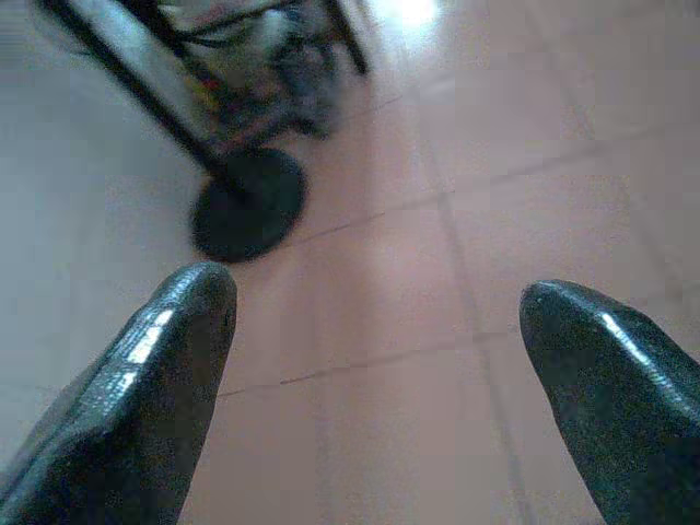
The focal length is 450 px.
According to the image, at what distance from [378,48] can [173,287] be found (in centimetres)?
114.9

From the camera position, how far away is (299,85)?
102.3cm

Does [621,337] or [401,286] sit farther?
[401,286]

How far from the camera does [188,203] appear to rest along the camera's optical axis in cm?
93.8

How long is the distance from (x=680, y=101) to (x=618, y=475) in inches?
38.09

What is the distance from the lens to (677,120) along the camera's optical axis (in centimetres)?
79.3

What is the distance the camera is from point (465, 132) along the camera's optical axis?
0.894m

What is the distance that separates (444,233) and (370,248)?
146 mm

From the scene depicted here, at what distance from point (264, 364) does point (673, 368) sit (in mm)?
854

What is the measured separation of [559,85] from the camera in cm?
86.3

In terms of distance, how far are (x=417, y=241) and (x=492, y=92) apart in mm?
353

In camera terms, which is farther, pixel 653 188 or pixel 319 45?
pixel 319 45

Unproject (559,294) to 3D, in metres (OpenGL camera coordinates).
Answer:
(0.041, -0.006, -0.088)

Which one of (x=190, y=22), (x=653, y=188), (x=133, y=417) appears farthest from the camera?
(x=190, y=22)

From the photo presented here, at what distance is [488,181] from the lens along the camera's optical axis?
2.757ft

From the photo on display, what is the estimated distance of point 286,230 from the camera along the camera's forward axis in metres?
0.945

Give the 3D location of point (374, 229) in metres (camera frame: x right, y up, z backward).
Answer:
(0.039, 0.066, -0.886)

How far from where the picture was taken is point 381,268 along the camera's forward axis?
85.3cm

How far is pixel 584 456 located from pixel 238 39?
1.148 m

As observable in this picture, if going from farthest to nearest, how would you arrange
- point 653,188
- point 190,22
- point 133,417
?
point 190,22 → point 653,188 → point 133,417

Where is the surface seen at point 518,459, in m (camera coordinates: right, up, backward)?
(0.241, -0.289, -0.652)

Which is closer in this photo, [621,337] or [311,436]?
[621,337]

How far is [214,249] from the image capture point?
963 mm
